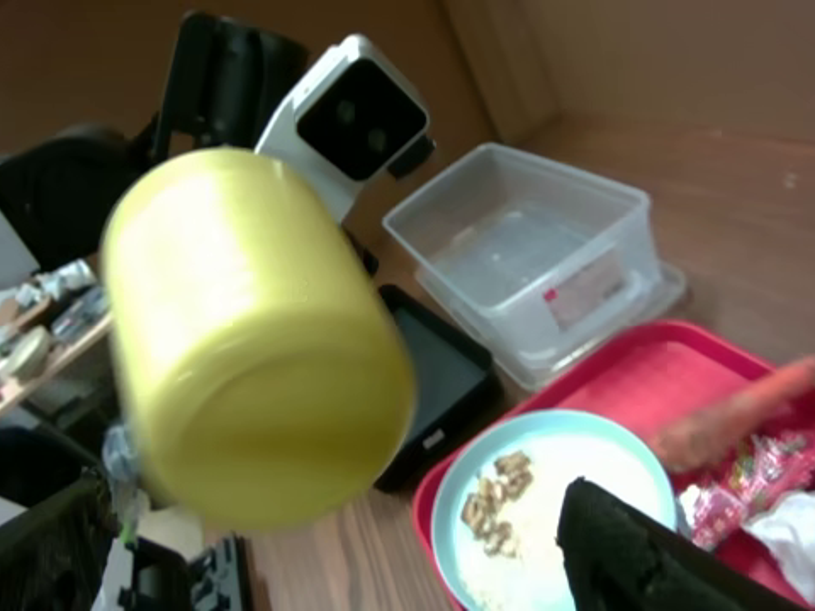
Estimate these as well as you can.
Prompt: In the camera view, which horizontal direction from the gripper is the white tissue seen at (814, 523) in?
A) right
B) left
Response: A

Prompt: Must the pale mint-blue bowl seen at (542, 423) go left or right to be in the horizontal centre of the picture?
A) left
B) right
Response: A

Prompt: In this photo, would you say the pale mint-blue bowl seen at (542, 423) is down or up from the white tissue seen at (814, 523)?
A) up
B) down
Response: A

